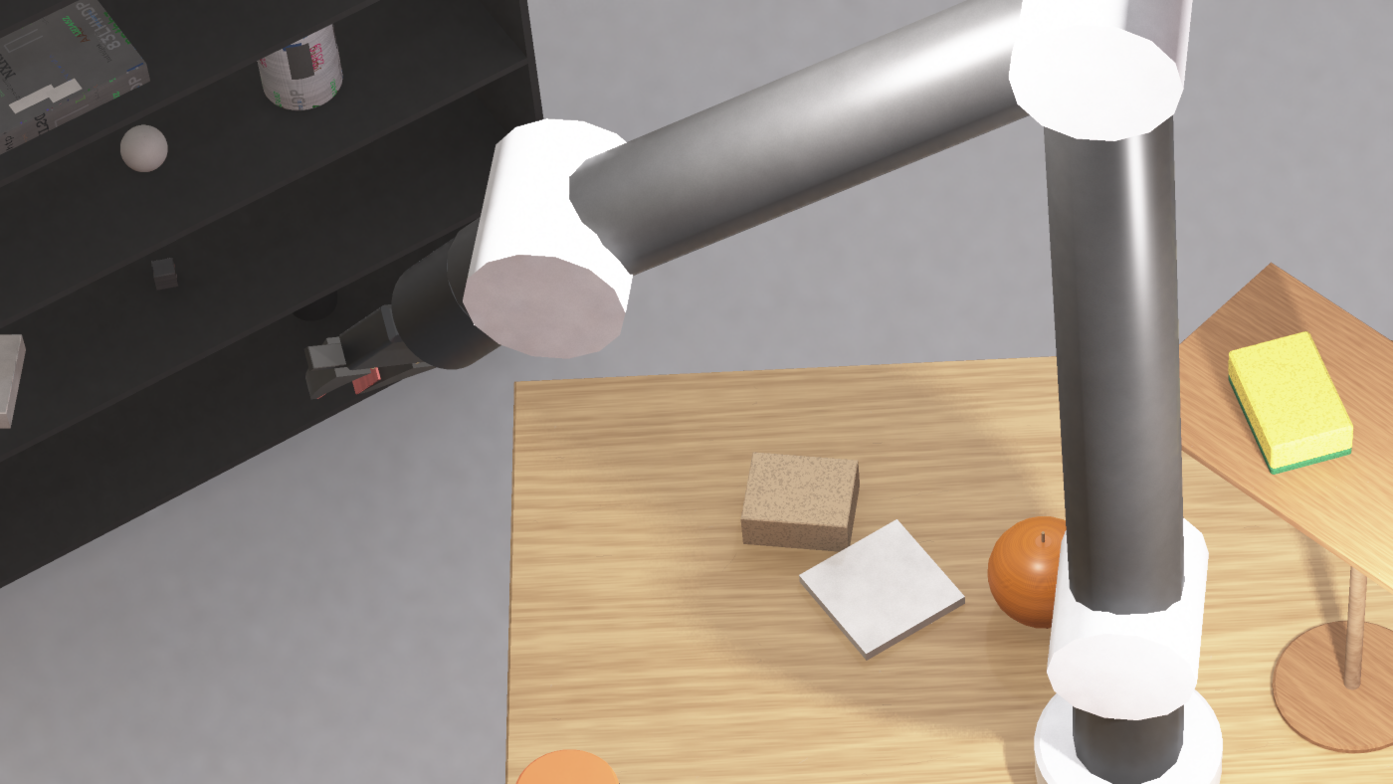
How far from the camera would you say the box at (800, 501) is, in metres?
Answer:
3.60 m
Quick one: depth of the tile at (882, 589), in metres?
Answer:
3.58 m
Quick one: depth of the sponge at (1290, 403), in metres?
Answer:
3.27 m
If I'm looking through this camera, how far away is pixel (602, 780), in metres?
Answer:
3.34 m
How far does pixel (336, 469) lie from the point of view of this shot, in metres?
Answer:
4.70 m
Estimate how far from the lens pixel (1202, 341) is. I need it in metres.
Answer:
3.35 m
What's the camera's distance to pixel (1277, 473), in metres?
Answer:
3.27 m
